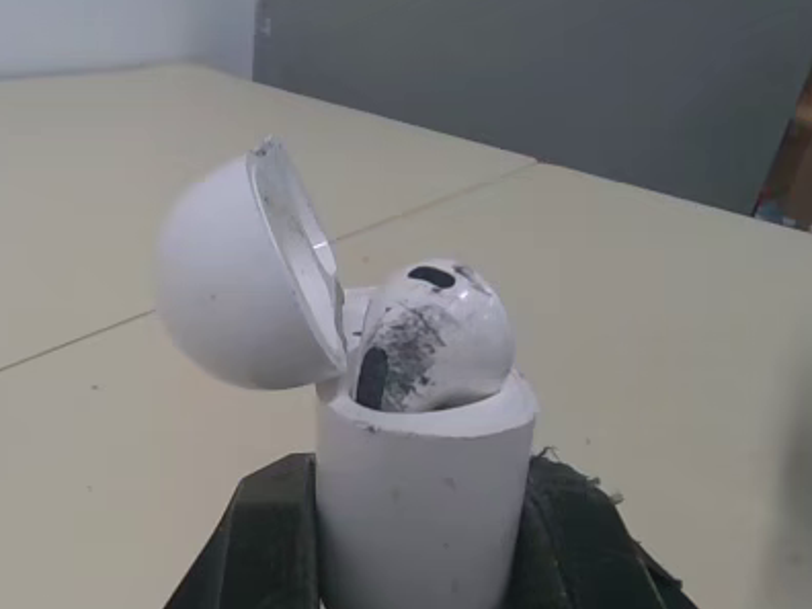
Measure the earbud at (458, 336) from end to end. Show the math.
Real size ≈ 1.4 cm
Endpoints: (361, 336), (513, 336)
Size in pixels = 513 - 361 = 152 px
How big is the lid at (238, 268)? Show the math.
Real size ≈ 2.0 cm
Endpoints: (199, 183), (293, 386)
Size in pixels = sqrt((293 - 199)^2 + (386 - 183)^2) = 224 px
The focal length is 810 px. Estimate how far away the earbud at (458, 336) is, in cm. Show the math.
Distance = focal length * real size / size in pixels = 810 * 1.4 / 152 = 7.5 cm
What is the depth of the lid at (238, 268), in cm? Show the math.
Distance = focal length * real size / size in pixels = 810 * 2.0 / 224 = 7.2 cm
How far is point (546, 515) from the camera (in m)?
0.07
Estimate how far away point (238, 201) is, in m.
0.07
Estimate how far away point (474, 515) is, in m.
0.07
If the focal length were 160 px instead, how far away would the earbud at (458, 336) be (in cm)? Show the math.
Distance = focal length * real size / size in pixels = 160 * 1.4 / 152 = 1.5 cm
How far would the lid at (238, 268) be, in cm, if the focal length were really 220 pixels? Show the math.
Distance = focal length * real size / size in pixels = 220 * 2.0 / 224 = 2.0 cm
